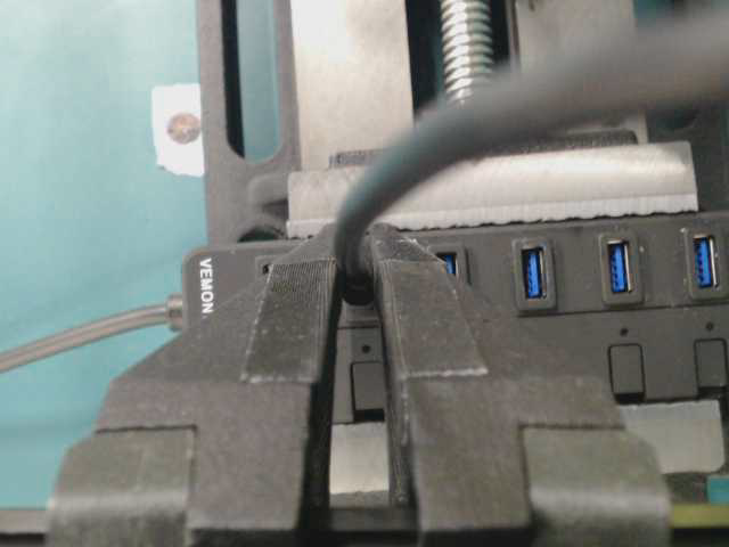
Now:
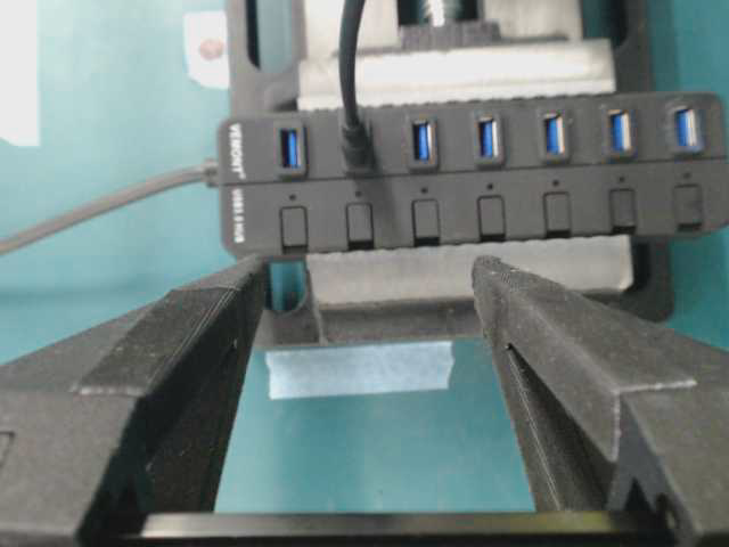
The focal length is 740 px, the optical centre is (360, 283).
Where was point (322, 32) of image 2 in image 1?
[320, 122]
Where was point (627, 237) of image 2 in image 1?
[717, 403]
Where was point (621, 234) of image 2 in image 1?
[709, 399]
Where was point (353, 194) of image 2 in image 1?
[359, 349]
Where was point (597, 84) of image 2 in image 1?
[675, 200]
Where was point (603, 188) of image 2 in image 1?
[686, 338]
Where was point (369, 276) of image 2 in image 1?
[381, 456]
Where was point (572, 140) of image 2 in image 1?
[645, 275]
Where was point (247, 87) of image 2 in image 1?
[227, 180]
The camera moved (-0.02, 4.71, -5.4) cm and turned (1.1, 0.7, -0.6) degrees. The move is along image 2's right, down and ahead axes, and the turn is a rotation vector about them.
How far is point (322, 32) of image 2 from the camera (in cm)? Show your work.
Same point in image 1: (320, 122)
Lens distortion: small
Corrected for the turn = (320, 122) rotated by (-1.1, -0.7, 0.6) degrees = (313, 136)
Shift in y = 136 − 32 = 104 px
Pixels from centre = 136 − 283 = -147 px
Depth = (focal length × move down − pixels from centre × move ahead) ÷ shift = (740 × 4.71 − (-147) × (-5.4)) ÷ 104 = (3485.4 − 793.8) ÷ 104 = 2691.6 ÷ 104 = 25.9 cm
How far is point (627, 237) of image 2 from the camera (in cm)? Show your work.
Same point in image 1: (717, 403)
Lens distortion: small
Corrected for the turn = (717, 403) rotated by (-1.1, -0.7, 0.6) degrees = (706, 421)
Shift in y = 421 − 237 = 184 px
Pixels from centre = 421 − 283 = 138 px
Depth = (focal length × move down − pixels from centre × move ahead) ÷ shift = (740 × 4.71 − 138 × (-5.4)) ÷ 184 = (3485.4 − (-745.2)) ÷ 184 = 4230.6 ÷ 184 = 23.0 cm
